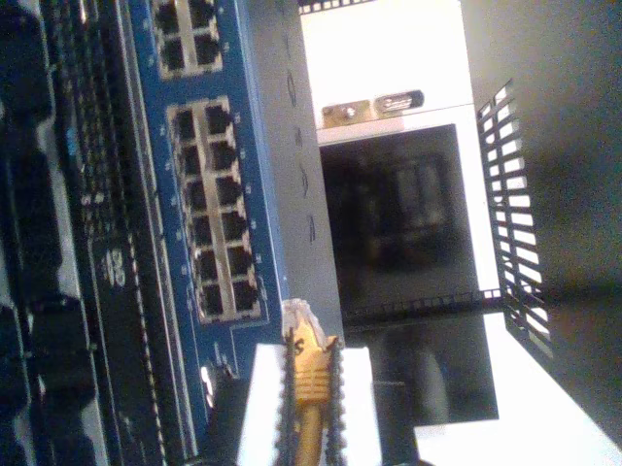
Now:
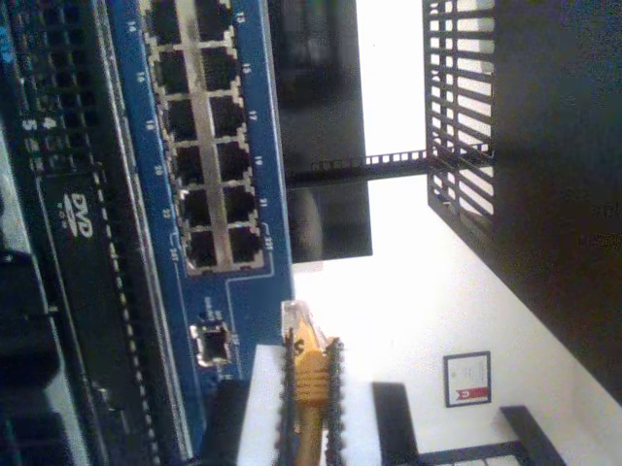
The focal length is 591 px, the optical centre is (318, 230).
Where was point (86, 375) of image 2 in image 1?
[115, 407]
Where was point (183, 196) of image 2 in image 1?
[196, 256]
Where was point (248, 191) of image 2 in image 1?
[246, 250]
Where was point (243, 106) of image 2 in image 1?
[241, 183]
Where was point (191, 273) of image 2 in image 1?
[203, 321]
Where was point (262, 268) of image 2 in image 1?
[260, 317]
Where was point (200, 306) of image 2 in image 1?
[210, 351]
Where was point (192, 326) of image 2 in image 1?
[204, 369]
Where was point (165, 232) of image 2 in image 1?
[183, 285]
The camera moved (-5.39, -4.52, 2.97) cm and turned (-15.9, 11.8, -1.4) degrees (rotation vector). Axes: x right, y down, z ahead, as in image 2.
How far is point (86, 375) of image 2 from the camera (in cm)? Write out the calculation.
In image 1: (115, 407)
Lens distortion: small
Corrected for the turn = (115, 407) rotated by (15.9, -11.8, 1.4) degrees = (-24, 239)
Disparity in y = 239 - 375 = -136 px
Pixels from centre = 239 - 230 = 9 px
Depth = (focal length × move down - pixels from centre × move ahead) / disparity = (591 × (-4.52) - 9 × 2.97) / (-136) = (-2671.32 - 26.73) / (-136) = -2698.05 / (-136) = 19.8 cm
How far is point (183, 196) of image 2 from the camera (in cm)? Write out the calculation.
In image 1: (196, 256)
Lens distortion: small
Corrected for the turn = (196, 256) rotated by (15.9, -11.8, 1.4) degrees = (56, 80)
Disparity in x = 56 - 183 = -127 px
Pixels from centre = 56 - 318 = -262 px
Depth = (focal length × move right - pixels from centre × move ahead) / disparity = (591 × (-5.39) - (-262) × 2.97) / (-127) = (-3185.49 - (-778.14)) / (-127) = -2407.35 / (-127) = 19.0 cm
